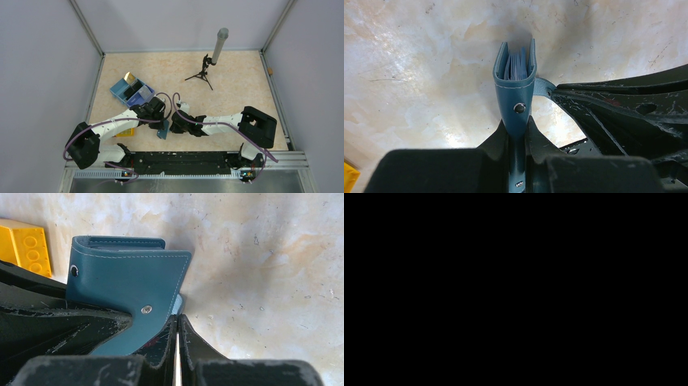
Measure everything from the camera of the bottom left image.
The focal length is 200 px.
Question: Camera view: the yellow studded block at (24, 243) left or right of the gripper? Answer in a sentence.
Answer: To grasp the yellow studded block at (24, 243), the jaws have to slide left.

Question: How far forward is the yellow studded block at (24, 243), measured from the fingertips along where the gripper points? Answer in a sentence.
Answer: The approach depth from the fingertips to the yellow studded block at (24, 243) is about 4.2 in.

